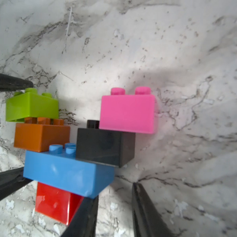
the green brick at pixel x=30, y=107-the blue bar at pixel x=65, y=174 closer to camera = the blue bar
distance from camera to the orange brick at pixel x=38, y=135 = 0.10 m
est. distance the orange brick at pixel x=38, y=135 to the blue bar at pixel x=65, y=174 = 0.04 m
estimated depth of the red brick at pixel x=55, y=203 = 0.09 m
